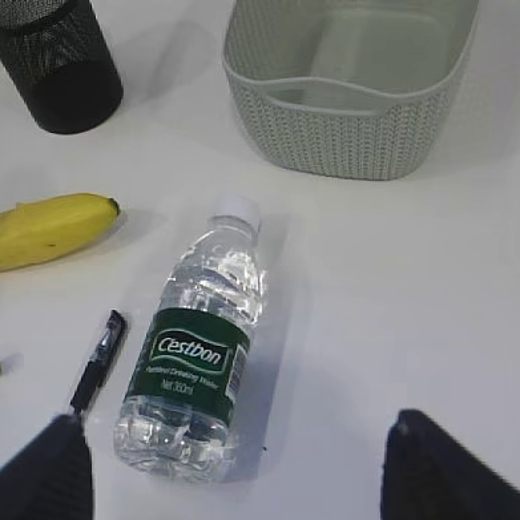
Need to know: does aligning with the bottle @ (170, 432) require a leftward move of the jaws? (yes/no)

yes

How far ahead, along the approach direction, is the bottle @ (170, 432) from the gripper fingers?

I'd say 6.9 inches.

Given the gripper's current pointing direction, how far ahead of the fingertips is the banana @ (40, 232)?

Still 12.6 inches.

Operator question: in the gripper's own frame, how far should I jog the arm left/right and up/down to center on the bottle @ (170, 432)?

The gripper should go 1.1 inches to the left and 5.1 inches down.

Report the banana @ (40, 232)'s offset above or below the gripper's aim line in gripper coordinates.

Move 2.8 inches down.

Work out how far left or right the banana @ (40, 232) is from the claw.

It comes to 4.8 inches to the left.

